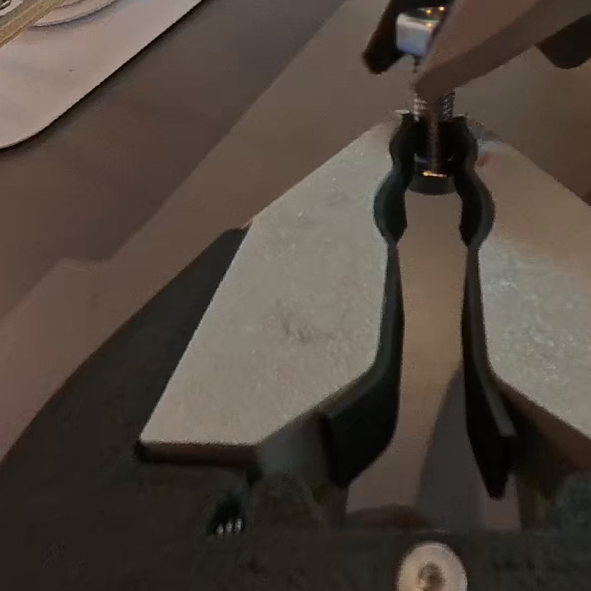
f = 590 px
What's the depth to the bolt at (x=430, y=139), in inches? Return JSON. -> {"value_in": 4.8}
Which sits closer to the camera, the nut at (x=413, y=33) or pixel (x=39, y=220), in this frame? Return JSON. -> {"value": "nut at (x=413, y=33)"}
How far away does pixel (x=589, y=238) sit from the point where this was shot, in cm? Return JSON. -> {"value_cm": 8.4}
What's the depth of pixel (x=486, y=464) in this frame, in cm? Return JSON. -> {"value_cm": 18.0}
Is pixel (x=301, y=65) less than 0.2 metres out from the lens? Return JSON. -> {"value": false}
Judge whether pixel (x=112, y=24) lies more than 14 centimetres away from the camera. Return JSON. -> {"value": true}
